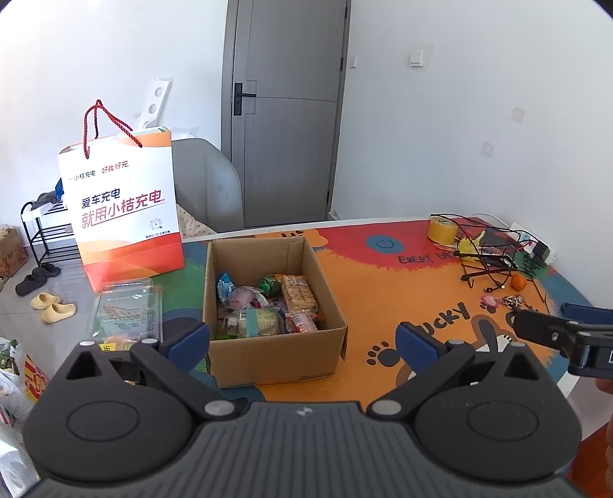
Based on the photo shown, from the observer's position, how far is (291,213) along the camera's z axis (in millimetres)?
2309

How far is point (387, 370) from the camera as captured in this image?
0.37 meters

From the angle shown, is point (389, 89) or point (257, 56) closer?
point (389, 89)

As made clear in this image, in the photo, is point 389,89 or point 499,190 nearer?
point 499,190

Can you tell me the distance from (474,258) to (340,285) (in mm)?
392

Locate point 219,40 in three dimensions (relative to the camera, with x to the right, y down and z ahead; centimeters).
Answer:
(-55.3, -142.5, 141.8)

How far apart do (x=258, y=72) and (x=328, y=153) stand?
2.739 ft

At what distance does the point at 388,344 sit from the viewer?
16.15 inches

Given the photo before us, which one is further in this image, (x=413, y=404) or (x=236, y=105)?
(x=236, y=105)

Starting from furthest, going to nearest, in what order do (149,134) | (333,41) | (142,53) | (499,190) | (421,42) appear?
(333,41) > (142,53) > (421,42) > (499,190) > (149,134)

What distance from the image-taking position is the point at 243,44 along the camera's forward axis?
4.878 ft

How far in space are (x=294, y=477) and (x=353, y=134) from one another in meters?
2.05

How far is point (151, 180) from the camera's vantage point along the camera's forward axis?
0.42 metres

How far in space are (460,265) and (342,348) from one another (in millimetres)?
451

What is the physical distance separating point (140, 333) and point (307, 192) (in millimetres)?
2026

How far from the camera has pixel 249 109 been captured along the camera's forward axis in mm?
1760

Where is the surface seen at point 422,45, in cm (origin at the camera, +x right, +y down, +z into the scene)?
(58.9, -104.9, 103.0)

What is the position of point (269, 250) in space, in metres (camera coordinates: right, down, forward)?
(-0.054, -0.010, 0.456)

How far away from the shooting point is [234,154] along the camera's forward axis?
1.90 meters

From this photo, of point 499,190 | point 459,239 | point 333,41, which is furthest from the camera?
point 333,41

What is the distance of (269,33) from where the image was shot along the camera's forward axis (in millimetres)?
1492

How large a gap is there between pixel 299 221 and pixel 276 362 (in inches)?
83.06

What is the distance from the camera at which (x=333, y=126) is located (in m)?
2.02
